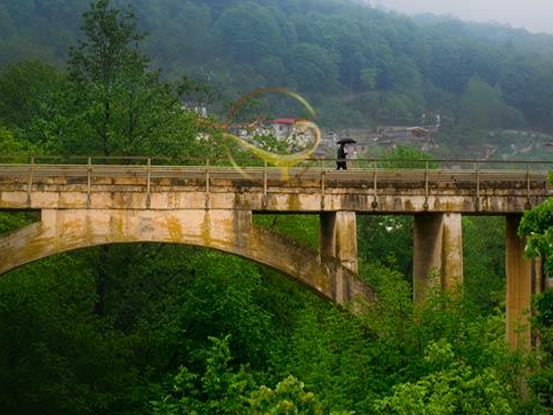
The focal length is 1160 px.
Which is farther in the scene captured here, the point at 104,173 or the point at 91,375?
the point at 91,375

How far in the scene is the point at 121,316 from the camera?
43.6 m

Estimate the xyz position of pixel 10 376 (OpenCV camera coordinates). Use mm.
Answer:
(-8590, 5457, 37957)

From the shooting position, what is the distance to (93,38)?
4813cm

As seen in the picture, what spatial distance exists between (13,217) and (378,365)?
19814 millimetres

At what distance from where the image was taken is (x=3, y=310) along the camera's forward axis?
3881cm

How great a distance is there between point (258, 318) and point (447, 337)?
14.1 meters

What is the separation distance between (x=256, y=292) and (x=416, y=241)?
1297cm

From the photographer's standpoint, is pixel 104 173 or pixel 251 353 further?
pixel 251 353

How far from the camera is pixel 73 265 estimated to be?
41.3 m

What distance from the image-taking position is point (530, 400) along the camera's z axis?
23.4 metres

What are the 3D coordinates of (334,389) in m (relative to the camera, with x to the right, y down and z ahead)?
(1.27, 3.98, 25.79)

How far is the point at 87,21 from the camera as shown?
4899 cm

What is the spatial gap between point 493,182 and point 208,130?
23.3 metres

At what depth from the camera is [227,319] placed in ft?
132

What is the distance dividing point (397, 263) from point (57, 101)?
22.4 meters

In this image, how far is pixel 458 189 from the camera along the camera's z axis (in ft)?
101

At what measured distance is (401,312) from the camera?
29.0 m

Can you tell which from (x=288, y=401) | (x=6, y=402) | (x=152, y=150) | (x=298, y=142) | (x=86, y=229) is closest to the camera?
(x=288, y=401)

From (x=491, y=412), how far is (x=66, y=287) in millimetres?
20996

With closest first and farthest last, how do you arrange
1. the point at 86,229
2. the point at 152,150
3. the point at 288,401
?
the point at 288,401 → the point at 86,229 → the point at 152,150

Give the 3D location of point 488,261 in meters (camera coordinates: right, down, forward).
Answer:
(11.63, 2.94, 64.17)

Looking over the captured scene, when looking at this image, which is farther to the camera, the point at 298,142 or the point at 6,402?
the point at 298,142
